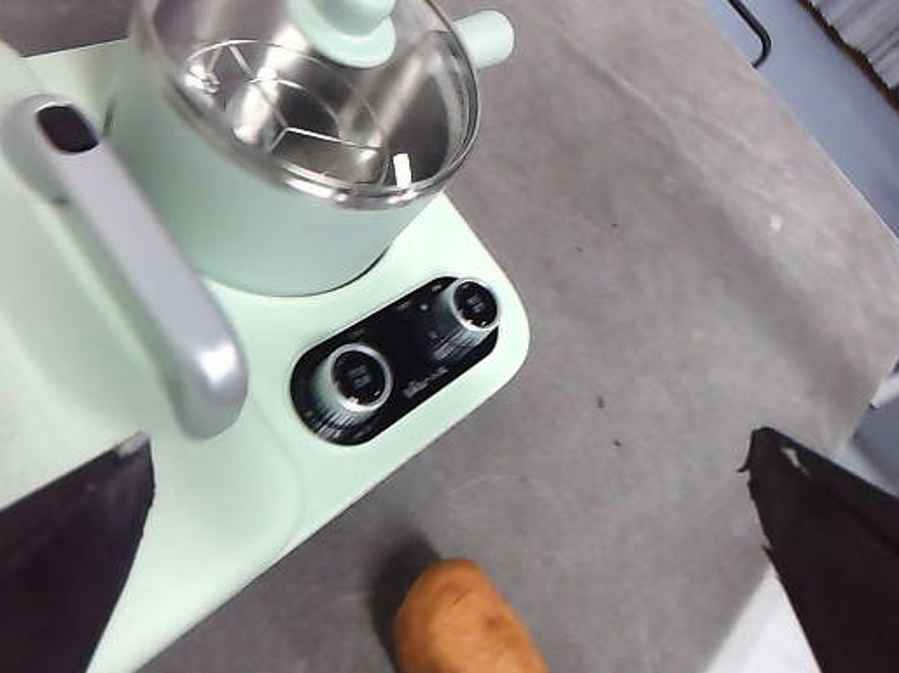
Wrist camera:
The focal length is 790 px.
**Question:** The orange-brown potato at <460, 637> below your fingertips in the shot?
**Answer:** yes

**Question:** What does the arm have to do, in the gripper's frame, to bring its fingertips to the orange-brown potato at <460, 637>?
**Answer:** 0.3 cm to the right, 20.6 cm down, 16.8 cm forward

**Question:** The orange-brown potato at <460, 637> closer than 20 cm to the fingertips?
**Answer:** no

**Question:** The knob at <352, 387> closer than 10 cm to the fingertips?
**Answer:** no

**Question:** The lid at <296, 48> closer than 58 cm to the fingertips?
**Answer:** yes

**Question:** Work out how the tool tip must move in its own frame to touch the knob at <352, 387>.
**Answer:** 4.6 cm to the left, 10.3 cm down, 20.8 cm forward

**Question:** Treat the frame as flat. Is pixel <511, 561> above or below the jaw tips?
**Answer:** below

